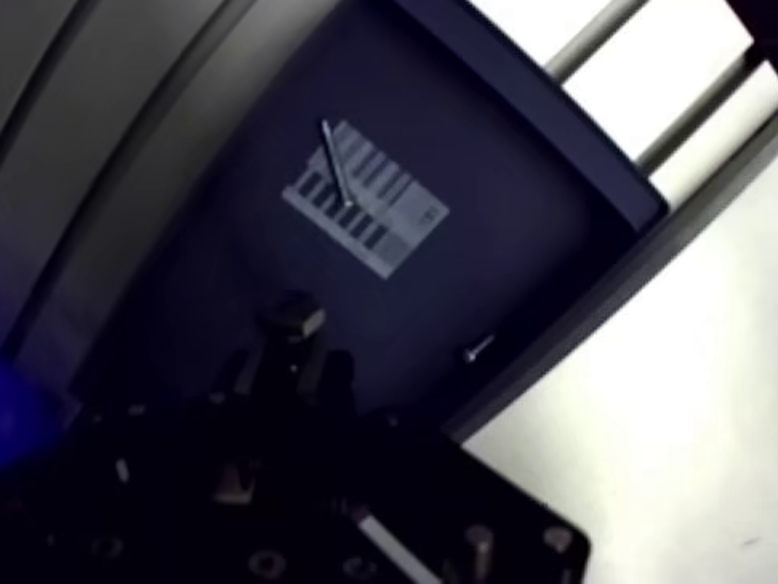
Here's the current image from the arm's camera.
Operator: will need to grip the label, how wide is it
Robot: Roughly 3.6 centimeters
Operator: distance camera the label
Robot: Roughly 22.1 centimeters
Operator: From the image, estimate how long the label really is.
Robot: Roughly 5.0 centimeters
